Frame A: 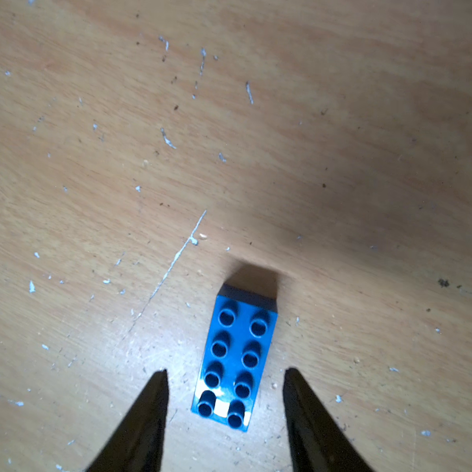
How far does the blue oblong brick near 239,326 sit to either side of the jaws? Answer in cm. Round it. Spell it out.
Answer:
Right by one centimetre
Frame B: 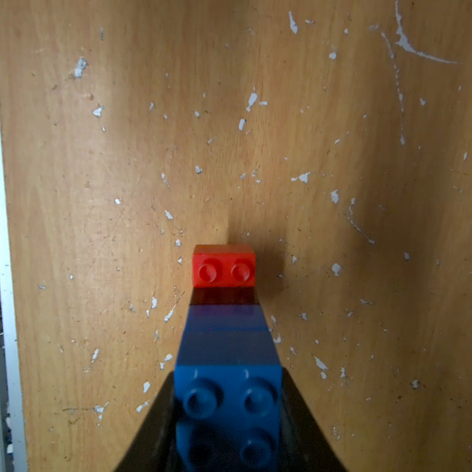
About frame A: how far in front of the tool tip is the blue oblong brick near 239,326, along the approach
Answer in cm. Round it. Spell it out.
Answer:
Four centimetres
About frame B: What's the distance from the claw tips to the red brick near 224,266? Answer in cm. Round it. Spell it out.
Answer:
Five centimetres
